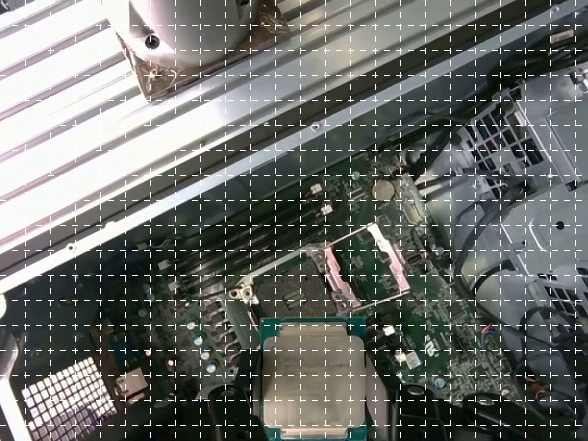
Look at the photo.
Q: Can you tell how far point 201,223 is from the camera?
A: 0.326 m
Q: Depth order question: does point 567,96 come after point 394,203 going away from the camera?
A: no
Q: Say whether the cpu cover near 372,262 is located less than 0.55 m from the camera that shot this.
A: yes
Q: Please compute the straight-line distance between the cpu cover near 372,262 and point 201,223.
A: 0.157 m
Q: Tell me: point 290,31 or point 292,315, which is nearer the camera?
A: point 292,315
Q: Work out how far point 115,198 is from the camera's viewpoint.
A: 0.183 m
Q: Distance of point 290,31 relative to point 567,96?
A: 0.249 m
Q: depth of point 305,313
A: 0.320 m
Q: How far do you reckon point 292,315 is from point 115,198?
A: 0.186 m
